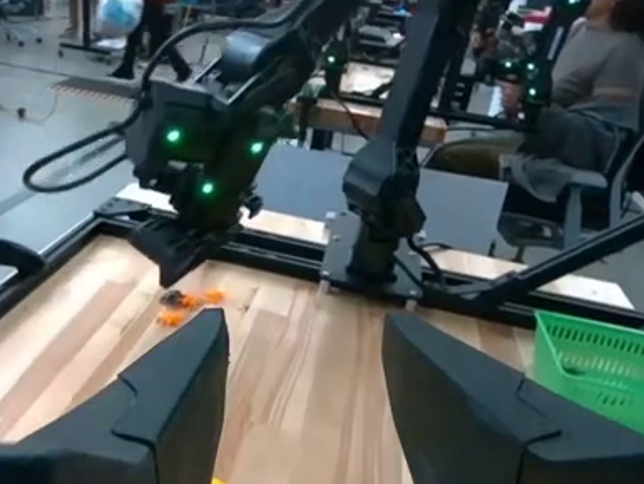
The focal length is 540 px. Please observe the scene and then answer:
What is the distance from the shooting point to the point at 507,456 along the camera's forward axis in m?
0.066

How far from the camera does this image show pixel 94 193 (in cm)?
281.7

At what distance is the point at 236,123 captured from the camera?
474 mm

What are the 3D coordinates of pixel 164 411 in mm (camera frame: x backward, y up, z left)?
(-63, -20, 19)

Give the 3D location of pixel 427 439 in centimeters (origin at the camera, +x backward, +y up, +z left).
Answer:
(-8.7, -3.1, -1.6)

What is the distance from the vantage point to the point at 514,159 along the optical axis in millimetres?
1833

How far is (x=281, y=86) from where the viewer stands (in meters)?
0.469

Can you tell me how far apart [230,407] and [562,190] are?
170.6cm

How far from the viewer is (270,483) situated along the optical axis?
414 millimetres

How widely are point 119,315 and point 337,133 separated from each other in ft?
4.135

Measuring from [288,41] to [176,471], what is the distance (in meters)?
0.447

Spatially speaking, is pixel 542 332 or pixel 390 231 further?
pixel 390 231

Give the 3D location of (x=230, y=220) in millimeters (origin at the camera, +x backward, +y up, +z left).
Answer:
(-537, 22, 93)

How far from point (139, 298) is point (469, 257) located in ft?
1.600

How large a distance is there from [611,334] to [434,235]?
3.438 ft

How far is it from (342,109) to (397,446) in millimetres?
1320

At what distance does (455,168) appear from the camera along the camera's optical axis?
183.2 cm

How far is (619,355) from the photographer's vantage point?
2.022 feet

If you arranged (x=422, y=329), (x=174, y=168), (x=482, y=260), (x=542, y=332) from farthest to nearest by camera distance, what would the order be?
(x=482, y=260) > (x=542, y=332) > (x=174, y=168) > (x=422, y=329)

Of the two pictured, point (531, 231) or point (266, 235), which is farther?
point (531, 231)

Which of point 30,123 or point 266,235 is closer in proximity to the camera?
point 266,235

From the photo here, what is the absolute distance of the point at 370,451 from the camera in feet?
1.524

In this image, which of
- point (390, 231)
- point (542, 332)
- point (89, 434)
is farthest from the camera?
point (390, 231)
